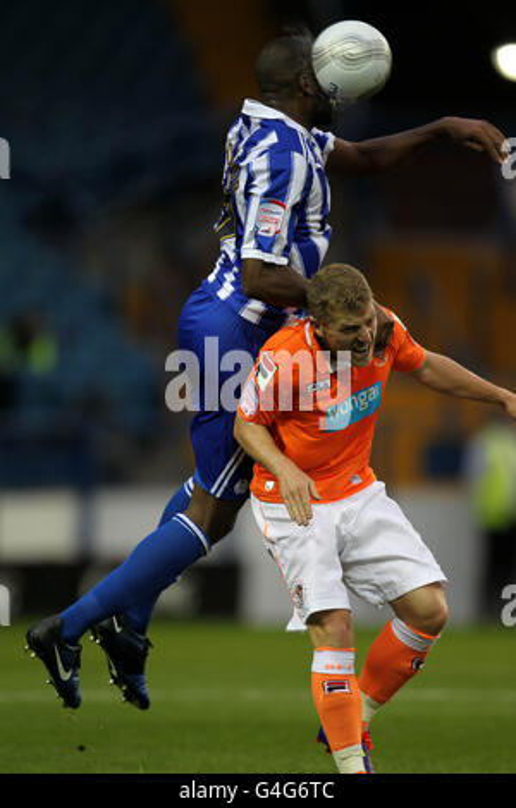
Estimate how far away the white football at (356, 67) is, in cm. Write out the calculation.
Edges: (351, 20), (351, 102)
Actual span ≈ 28.6 cm
Span in pixels = 102 - 20 = 82 px
Focal length ≈ 3090 px
Depth = focal length · actual span / span in pixels = 3090 · 28.6 / 82 = 1077.7 cm
